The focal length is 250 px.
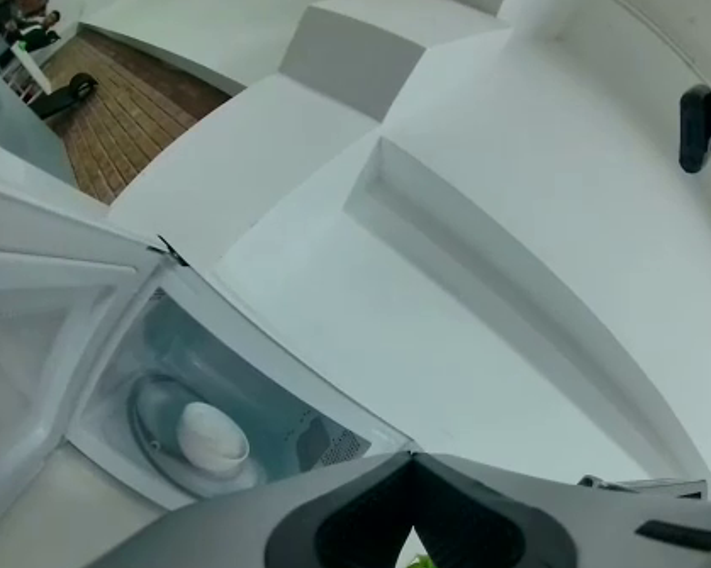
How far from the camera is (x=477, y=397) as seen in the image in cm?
53.7

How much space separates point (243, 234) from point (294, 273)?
0.638ft

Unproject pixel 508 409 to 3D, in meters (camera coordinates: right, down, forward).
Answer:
(0.380, 0.319, 0.521)

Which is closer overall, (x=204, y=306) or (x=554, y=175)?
(x=204, y=306)

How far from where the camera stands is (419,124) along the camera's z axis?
598 mm

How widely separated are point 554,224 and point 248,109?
800 millimetres

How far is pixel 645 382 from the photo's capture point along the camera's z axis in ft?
1.258

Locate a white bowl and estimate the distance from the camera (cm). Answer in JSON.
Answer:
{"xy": [211, 434], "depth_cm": 28.4}

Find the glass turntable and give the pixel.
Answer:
(158,428)

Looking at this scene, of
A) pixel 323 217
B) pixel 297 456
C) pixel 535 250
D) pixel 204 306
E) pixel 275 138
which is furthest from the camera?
pixel 323 217

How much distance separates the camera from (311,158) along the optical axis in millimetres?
526

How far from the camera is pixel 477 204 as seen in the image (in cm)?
52.1

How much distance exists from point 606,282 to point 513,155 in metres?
0.418

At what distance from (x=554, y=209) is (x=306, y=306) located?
663 mm

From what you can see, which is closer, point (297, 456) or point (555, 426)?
point (297, 456)

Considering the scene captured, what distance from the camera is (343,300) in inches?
24.54

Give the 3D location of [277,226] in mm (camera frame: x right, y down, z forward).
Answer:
(-160, -118, 533)

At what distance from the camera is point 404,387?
0.555 meters

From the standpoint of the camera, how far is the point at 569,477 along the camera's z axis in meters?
0.439
